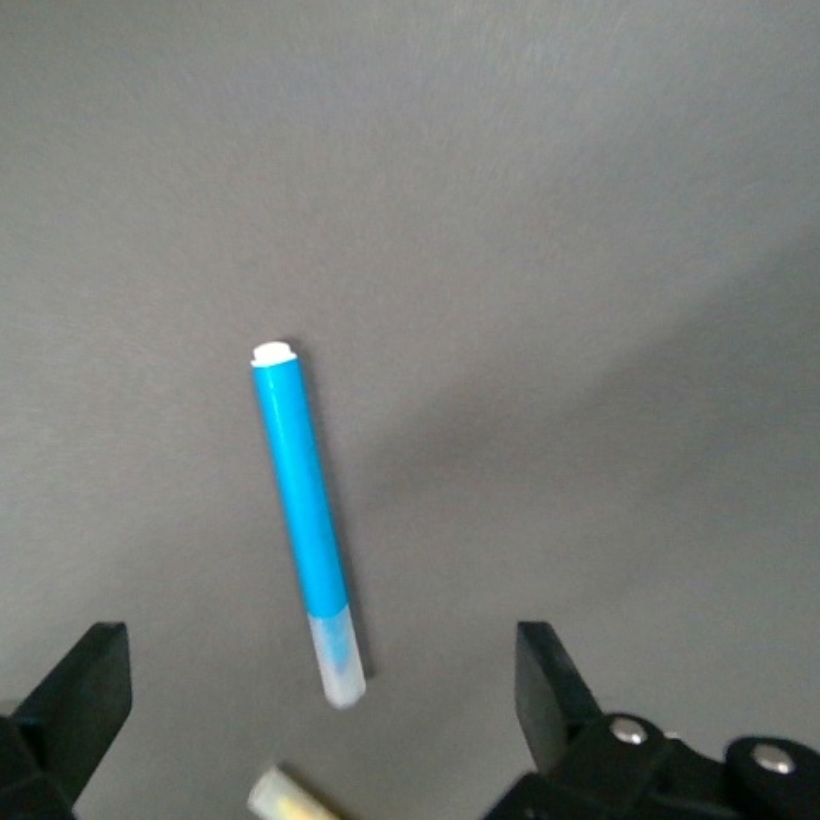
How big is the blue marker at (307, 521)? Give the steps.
Actual size ≈ 13.5 cm
Edges: (271, 342), (346, 707)
Size in pixels = √((346 - 271)² + (707 - 342)²) = 373 px
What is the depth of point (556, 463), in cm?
23.2
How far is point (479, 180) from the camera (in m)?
0.217
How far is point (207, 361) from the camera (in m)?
0.229
